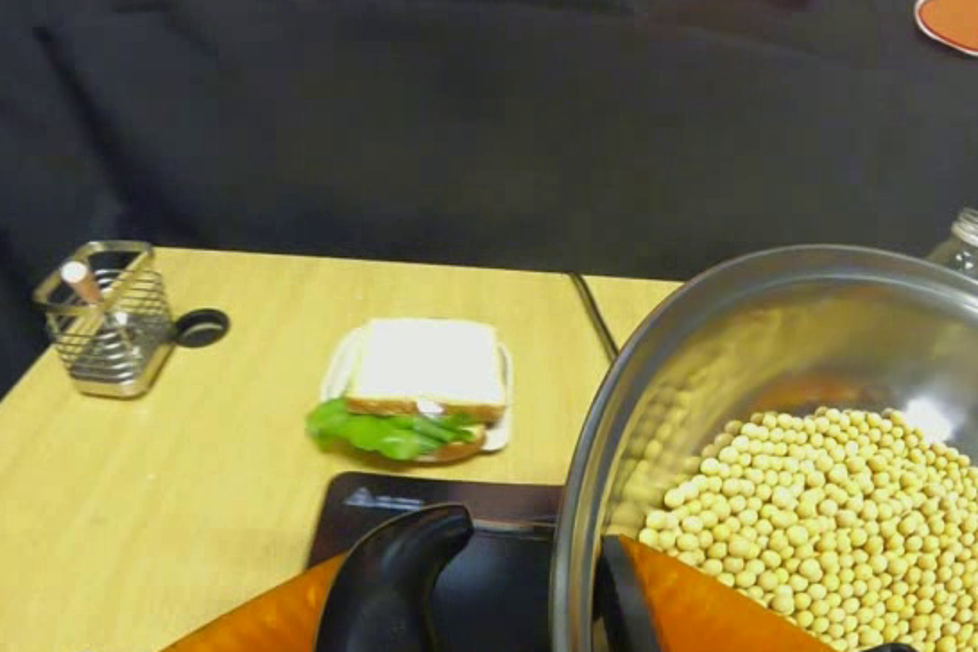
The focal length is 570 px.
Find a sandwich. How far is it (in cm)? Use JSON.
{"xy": [416, 407], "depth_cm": 37.9}
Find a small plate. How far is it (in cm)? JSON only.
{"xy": [504, 425], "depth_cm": 41.2}
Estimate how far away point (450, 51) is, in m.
0.50
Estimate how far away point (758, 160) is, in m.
0.55
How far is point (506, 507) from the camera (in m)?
0.31
